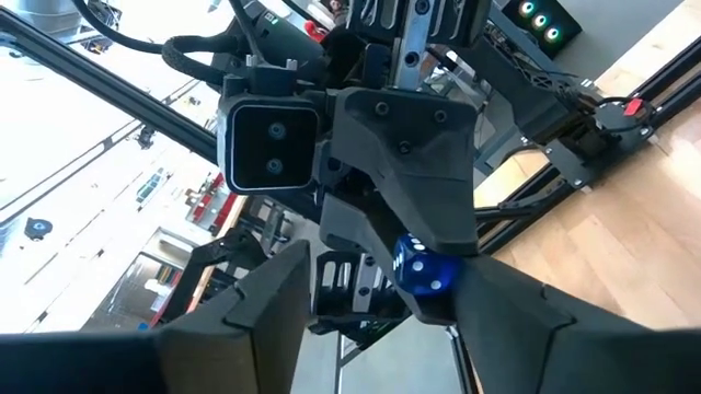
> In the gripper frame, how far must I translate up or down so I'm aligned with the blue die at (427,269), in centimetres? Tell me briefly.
That's 0.2 cm down, gripper frame.
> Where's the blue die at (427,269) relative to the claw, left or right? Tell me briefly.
I'm going with right.
